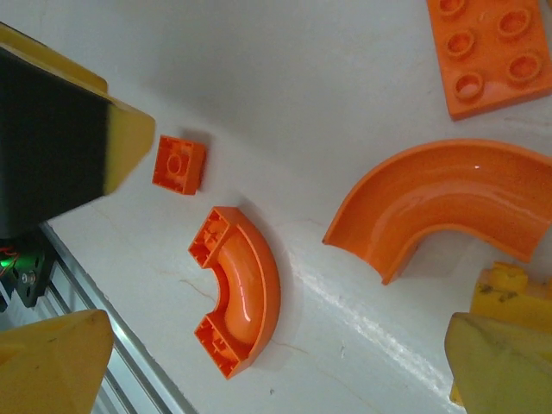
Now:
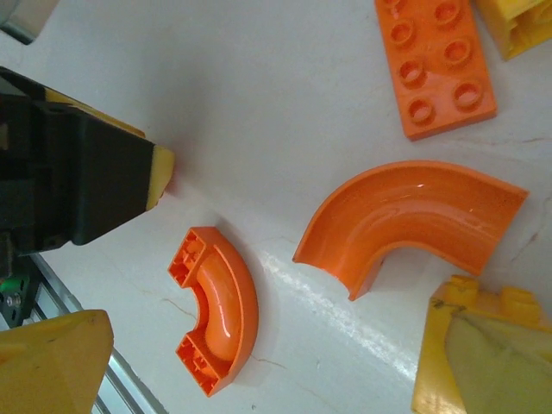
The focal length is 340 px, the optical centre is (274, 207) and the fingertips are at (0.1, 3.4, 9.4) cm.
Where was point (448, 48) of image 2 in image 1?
[505, 19]
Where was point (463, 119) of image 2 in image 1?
[516, 96]
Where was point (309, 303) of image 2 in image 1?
[335, 287]
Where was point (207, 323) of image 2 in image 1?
[227, 305]
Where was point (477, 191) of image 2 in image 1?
[527, 171]
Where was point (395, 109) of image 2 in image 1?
[439, 86]
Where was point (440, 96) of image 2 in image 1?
[491, 71]
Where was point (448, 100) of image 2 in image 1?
[501, 76]
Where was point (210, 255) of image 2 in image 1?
[232, 236]
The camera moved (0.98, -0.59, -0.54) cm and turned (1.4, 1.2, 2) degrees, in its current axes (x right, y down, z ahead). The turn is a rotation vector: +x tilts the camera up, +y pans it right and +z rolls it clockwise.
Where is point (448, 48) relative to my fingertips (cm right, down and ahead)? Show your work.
Match in image 1: (505, 19)
Lens distortion: small
With the camera's turn undone = (505, 19) rotated by (-1.4, -1.2, -2) degrees = (485, 25)
Parallax in x = 485 − 448 = 37 px
Pixels from centre = 485 − 274 = 211 px
Depth = (focal length × move right − pixels from centre × move ahead) ÷ parallax = (340 × 0.98 − 211 × (-0.54)) ÷ 37 = (333.2 − (-113.94)) ÷ 37 = 447.14 ÷ 37 = 12.1 cm
Right of the camera = (x − centre x) × depth ÷ focal length = (448 − 274) × 12.1 ÷ 340 = 6.2 cm
Down from the camera = (y − centre y) × depth ÷ focal length = (48 − 207) × 12.1 ÷ 340 = -5.7 cm
Offset = (right, down, depth) − fingertips = (6.2, -5.7, 12.1) − (0.1, 3.4, 9.4) = (6.1, -9.1, 2.7) cm
Between the fingers? no
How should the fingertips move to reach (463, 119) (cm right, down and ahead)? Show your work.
Match in image 1: (516, 96)
Lens distortion: small
With the camera's turn undone = (516, 96) rotated by (-1.4, -1.2, -2) degrees = (500, 99)
Parallax in x = 500 − 463 = 37 px
Pixels from centre = 500 − 274 = 226 px
Depth = (focal length × move right − pixels from centre × move ahead) ÷ parallax = (340 × 0.98 − 226 × (-0.54)) ÷ 37 = (333.2 − (-122.04)) ÷ 37 = 455.24 ÷ 37 = 12.3 cm
Right of the camera = (x − centre x) × depth ÷ focal length = (463 − 274) × 12.3 ÷ 340 = 6.8 cm
Down from the camera = (y − centre y) × depth ÷ focal length = (119 − 207) × 12.3 ÷ 340 = -3.2 cm
Offset = (right, down, depth) − fingertips = (6.8, -3.2, 12.3) − (0.1, 3.4, 9.4) = (6.7, -6.6, 2.9) cm
Between the fingers? no
